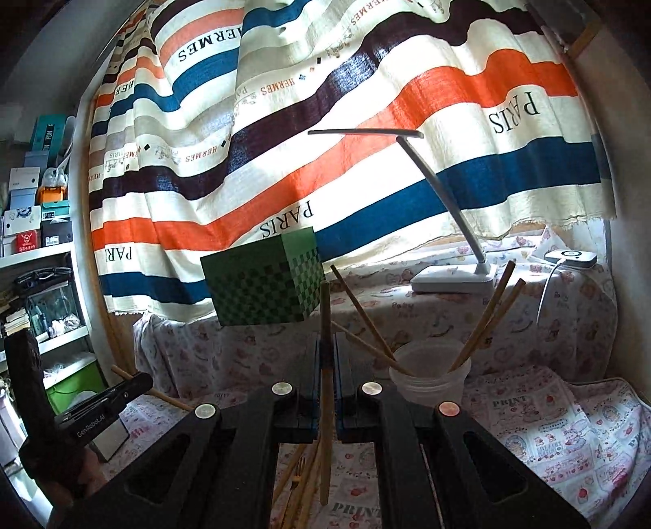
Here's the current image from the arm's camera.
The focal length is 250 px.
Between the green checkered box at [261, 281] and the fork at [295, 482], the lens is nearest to the fork.
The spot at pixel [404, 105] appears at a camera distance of 12.3 inches.
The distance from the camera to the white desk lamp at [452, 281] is 12.4 inches.
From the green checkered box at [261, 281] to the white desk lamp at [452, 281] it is 11.0 inches.
